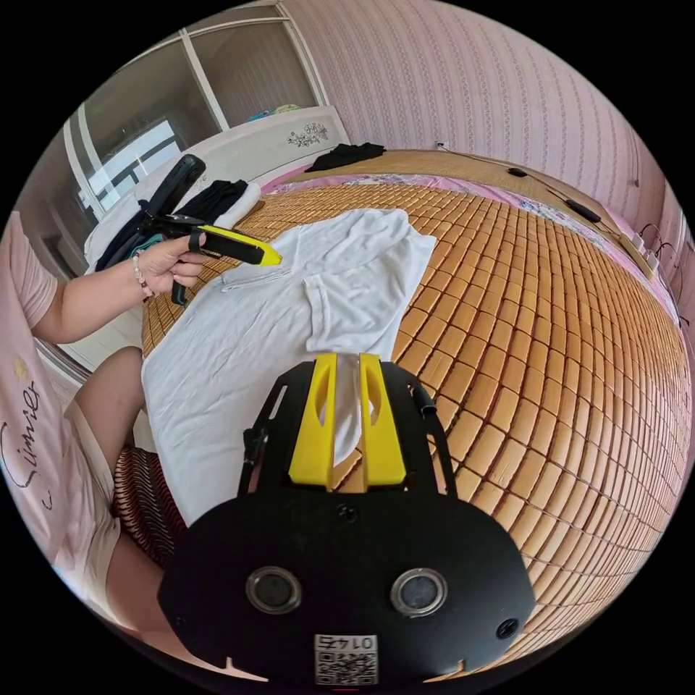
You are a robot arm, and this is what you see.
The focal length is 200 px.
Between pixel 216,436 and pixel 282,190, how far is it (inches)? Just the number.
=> 47.5
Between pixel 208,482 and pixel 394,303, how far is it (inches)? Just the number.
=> 12.0
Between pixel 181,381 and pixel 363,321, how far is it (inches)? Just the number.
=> 12.0
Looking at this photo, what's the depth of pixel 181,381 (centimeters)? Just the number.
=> 26.5
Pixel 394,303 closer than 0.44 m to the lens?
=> Yes.
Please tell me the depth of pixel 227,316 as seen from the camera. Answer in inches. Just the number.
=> 12.4
